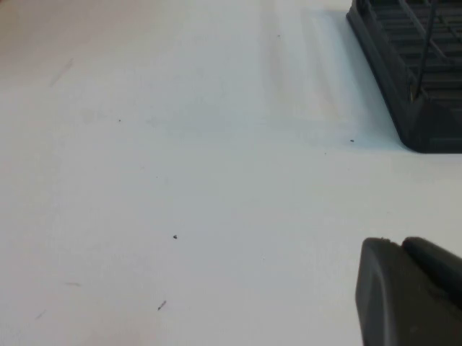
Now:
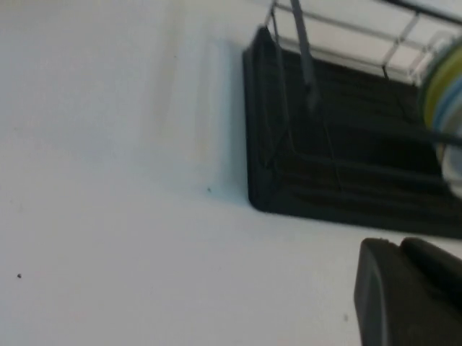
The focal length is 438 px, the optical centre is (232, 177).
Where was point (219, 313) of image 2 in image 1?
[372, 224]
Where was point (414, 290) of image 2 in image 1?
on the gripper
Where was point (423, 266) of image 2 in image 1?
on the gripper
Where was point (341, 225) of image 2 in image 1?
out of view
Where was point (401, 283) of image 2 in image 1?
on the gripper
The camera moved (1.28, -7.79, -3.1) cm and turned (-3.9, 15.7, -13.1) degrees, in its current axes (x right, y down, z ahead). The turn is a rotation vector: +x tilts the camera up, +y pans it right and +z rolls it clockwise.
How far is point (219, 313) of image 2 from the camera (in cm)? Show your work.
In image 1: (372, 224)
Lens distortion: small
With the camera's turn undone = (372, 224) rotated by (3.9, -15.7, 13.1) degrees = (238, 208)
Parallax in y = 208 - 313 = -105 px
Pixels from centre = 208 - 177 = 31 px
Depth = (focal length * move down - pixels from centre * move ahead) / parallax = (438 * (-7.79) - 31 * (-3.1)) / (-105) = (-3412.02 - (-96.1)) / (-105) = -3315.92 / (-105) = 31.6 cm
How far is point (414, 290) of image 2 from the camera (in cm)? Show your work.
In image 1: it moves with the camera, so can't triangulate
Depth by eye: about 8.5 cm
